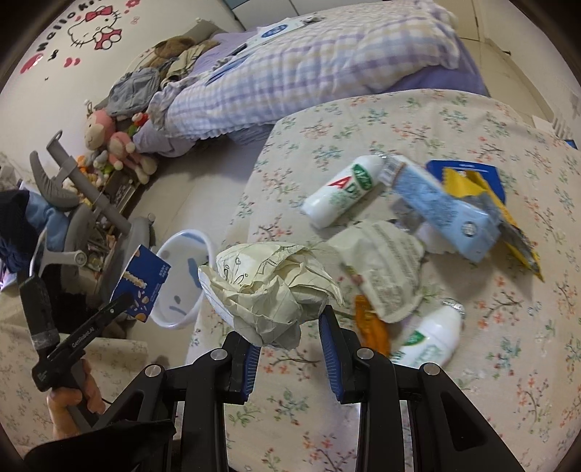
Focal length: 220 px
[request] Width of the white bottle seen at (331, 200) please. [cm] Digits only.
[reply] 3.5
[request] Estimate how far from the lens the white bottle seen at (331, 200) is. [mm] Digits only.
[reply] 223
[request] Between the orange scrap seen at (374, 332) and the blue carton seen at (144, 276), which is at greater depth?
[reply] blue carton
